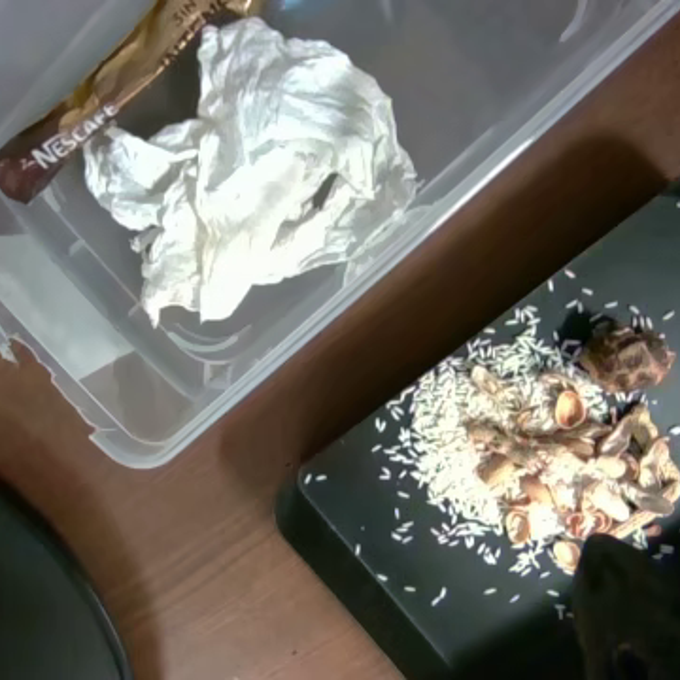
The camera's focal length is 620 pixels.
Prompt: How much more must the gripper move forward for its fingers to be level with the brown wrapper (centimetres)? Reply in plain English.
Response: Roughly 23.4 cm ahead of the tips.

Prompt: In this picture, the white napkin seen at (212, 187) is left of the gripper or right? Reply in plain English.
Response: Confirmed: left.

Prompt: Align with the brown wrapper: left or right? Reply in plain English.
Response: Should be left.

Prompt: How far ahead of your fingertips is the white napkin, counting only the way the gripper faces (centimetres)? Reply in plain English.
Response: 22.1 cm along the approach axis.

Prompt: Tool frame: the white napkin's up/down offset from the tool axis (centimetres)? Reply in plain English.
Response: Target offset 1.5 cm up.

